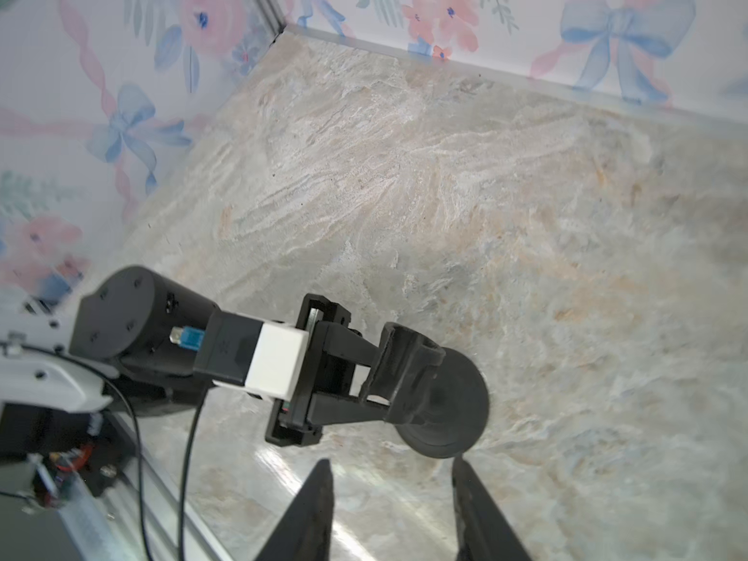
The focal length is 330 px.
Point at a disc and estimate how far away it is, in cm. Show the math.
Location: (454, 412)
Opposite edges: (423, 454), (477, 369)
Span in the image = √((477 − 423)² + (454 − 369)²) = 101 px
Actual span ≈ 10.9 cm
Depth = focal length × actual span / span in the image = 330 × 10.9 / 101 = 35.6 cm
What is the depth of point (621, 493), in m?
0.316
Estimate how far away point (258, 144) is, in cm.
59.6
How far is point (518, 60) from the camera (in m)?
0.513
